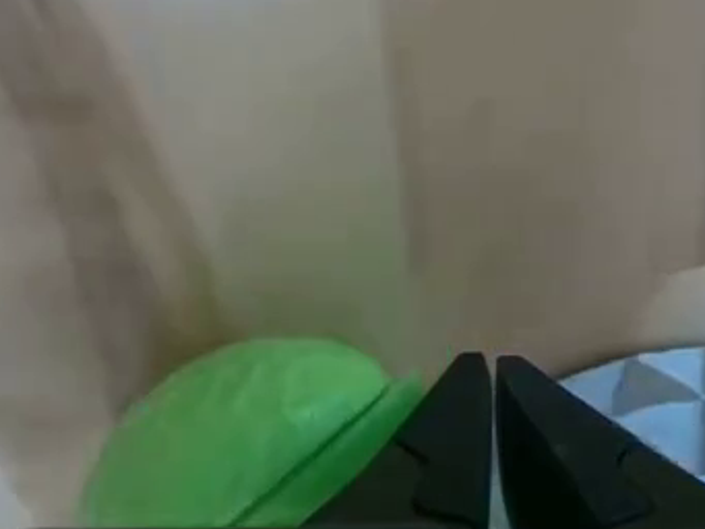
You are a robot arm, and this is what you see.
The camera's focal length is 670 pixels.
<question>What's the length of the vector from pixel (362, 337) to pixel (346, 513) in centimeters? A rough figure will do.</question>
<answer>7 centimeters</answer>
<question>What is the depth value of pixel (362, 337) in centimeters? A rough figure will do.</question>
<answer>13 centimeters</answer>
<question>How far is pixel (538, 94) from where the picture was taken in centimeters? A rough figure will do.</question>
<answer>11 centimeters</answer>
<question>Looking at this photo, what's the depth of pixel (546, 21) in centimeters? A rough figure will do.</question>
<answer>10 centimeters</answer>
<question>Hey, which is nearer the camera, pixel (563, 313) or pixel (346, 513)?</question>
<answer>Pixel (346, 513)</answer>
